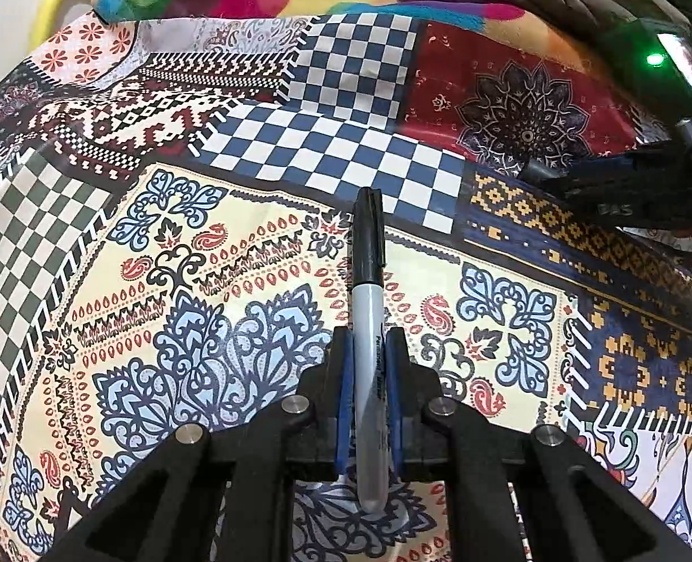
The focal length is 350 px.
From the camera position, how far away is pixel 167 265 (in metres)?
0.14

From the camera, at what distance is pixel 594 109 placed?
7.53 inches

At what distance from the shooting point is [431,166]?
0.17m

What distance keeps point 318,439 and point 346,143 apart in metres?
0.15

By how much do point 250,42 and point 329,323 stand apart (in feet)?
0.93

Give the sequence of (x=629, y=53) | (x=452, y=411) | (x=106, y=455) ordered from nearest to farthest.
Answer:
1. (x=452, y=411)
2. (x=106, y=455)
3. (x=629, y=53)

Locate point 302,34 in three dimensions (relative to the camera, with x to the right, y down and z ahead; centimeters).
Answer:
(-4.1, -20.5, 23.5)

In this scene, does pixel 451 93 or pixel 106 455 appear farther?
pixel 451 93

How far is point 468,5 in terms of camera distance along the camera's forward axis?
0.19 m

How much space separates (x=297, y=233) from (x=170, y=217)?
0.06m

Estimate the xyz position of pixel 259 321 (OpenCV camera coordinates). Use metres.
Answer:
(-0.033, 0.016, 0.129)

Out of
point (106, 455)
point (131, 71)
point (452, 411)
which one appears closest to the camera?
point (452, 411)

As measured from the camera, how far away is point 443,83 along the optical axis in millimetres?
218

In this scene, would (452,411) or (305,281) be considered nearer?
(452,411)

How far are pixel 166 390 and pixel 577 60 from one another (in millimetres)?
325

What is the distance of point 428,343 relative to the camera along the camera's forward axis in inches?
5.06

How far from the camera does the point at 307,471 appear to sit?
7.0 centimetres

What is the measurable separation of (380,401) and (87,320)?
0.421ft

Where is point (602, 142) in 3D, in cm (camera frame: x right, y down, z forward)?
(19.8, -10.4, 19.9)

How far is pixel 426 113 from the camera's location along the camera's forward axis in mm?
236

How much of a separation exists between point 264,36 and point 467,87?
0.625ft

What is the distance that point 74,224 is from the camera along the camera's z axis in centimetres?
14.3
